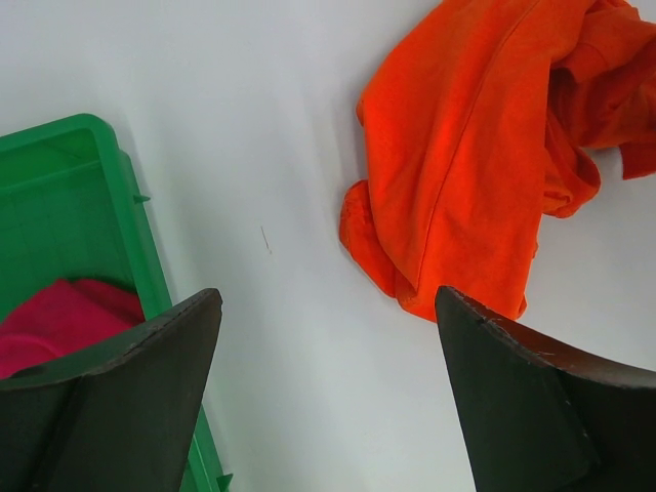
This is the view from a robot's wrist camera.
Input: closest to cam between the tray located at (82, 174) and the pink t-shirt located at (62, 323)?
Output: the pink t-shirt
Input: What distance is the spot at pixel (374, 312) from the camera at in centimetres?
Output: 35.1 cm
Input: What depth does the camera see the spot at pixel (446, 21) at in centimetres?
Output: 32.3 cm
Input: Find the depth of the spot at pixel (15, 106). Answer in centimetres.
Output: 35.2 cm
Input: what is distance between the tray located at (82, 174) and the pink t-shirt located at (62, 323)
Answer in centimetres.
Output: 13.4 cm
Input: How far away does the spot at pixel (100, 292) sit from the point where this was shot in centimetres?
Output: 31.9 cm
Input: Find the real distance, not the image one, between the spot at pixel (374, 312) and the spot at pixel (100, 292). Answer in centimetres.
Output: 22.6 cm
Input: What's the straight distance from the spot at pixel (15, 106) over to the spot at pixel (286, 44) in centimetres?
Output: 24.6 cm
